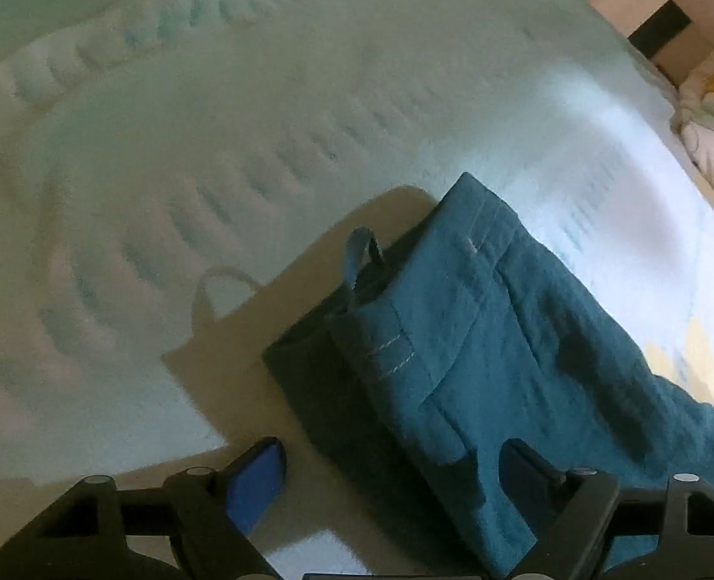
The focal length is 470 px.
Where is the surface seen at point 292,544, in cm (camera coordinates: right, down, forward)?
(-2.2, 7.9, 13.0)

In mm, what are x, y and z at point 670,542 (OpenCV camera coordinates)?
(51, 40, 56)

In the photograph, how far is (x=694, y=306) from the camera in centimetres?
36.6

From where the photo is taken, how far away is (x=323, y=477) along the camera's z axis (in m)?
0.145

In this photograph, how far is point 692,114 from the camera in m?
0.630

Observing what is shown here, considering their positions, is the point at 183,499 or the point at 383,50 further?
the point at 383,50

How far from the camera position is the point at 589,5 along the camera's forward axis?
79.2 centimetres

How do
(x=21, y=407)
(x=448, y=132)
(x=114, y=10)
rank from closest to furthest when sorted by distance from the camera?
(x=21, y=407), (x=114, y=10), (x=448, y=132)

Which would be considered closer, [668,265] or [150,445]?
[150,445]

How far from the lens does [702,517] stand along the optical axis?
2.57 inches

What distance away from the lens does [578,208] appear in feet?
1.047

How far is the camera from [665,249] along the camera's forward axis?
0.384m

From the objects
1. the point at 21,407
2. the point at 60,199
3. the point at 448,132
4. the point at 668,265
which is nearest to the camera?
the point at 21,407

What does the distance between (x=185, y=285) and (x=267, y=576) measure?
114 mm

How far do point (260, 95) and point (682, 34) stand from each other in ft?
3.555

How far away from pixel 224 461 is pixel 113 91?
6.38 inches

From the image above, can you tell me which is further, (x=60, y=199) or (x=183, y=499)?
(x=60, y=199)

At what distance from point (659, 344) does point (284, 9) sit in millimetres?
354

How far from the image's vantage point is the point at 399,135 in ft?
0.804

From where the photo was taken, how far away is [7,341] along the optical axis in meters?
0.117

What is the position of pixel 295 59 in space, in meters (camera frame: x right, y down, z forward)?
(-0.036, -0.129, 0.238)

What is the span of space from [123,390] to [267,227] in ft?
0.270

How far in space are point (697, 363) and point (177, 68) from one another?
0.435 meters
